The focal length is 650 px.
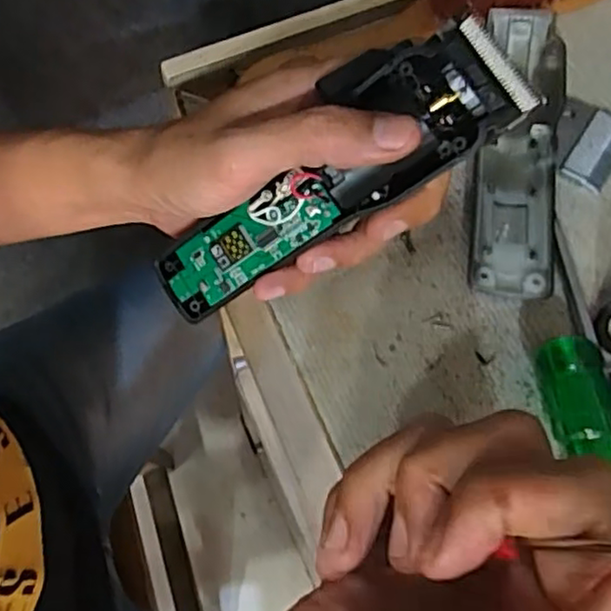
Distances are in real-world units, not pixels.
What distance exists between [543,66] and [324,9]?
120 mm

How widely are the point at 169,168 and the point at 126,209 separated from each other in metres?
0.056

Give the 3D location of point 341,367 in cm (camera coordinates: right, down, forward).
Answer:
(1.4, 2.5, 29.3)

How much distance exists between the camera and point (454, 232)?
12.61 inches

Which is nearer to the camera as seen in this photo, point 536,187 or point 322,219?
point 322,219

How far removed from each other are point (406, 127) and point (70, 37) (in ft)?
1.465

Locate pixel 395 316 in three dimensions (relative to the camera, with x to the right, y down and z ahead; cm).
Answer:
(3.9, 0.3, 30.1)

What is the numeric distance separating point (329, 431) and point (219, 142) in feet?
0.417

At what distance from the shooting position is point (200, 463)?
114.5 cm

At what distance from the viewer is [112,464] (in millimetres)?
591

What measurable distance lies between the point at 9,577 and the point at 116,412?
0.805 ft

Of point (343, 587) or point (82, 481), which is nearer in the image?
point (343, 587)

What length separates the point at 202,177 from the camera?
24.4cm

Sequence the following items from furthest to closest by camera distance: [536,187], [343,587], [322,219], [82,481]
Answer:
[82,481]
[536,187]
[322,219]
[343,587]

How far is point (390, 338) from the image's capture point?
0.297 metres

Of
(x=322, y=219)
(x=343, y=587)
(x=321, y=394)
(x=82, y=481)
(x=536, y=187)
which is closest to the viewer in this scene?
(x=343, y=587)

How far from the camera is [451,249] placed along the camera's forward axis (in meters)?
0.316

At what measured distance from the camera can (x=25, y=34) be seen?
519 millimetres

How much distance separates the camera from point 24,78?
561mm

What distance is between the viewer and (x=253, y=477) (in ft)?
3.643

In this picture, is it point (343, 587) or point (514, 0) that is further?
point (514, 0)

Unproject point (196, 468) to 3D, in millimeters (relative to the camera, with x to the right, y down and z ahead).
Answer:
(-194, 275, 1143)

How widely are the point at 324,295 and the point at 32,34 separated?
401 millimetres
